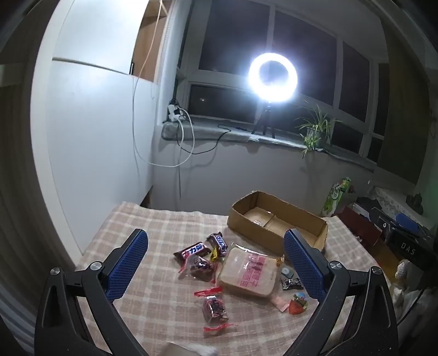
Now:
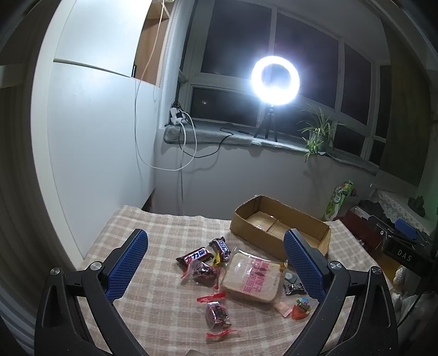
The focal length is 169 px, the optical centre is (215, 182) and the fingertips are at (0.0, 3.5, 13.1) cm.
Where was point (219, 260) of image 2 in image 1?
[216, 255]
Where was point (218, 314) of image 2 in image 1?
[216, 308]
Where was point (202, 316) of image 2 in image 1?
[199, 310]
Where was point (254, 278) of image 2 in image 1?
[251, 273]
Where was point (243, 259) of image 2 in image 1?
[240, 254]
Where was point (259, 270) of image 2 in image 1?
[255, 264]
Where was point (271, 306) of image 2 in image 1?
[268, 300]
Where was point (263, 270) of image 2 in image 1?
[259, 265]
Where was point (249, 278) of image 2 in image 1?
[245, 273]
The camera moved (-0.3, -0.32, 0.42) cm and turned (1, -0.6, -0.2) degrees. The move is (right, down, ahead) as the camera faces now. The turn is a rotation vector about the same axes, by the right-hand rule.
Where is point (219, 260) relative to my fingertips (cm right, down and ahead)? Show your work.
In image 1: (216, 255)
Lens distortion: small
With the camera's turn undone = (216, 255) rotated by (-1, 0.6, 0.2) degrees = (218, 259)
Parallax in x = 218 - 219 = -1 px, too small to triangulate
Depth by eye ≈ 31.7 cm
Right of the camera ≈ 0.8 cm
Down from the camera ≈ 16.0 cm
From the fingertips = (right, down, depth) - fingertips = (0.8, 16.0, 31.7) - (0.0, 3.5, 13.1) = (0.8, 12.5, 18.6) cm
Between the fingers? no
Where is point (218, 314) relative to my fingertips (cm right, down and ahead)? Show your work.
In image 1: (216, 308)
Lens distortion: too large to triangulate
Depth by eye ≈ 19.8 cm
Right of the camera ≈ 0.5 cm
Down from the camera ≈ 20.1 cm
From the fingertips = (right, down, depth) - fingertips = (0.5, 20.1, 19.8) - (0.0, 3.5, 13.1) = (0.5, 16.6, 6.7) cm
Between the fingers? no
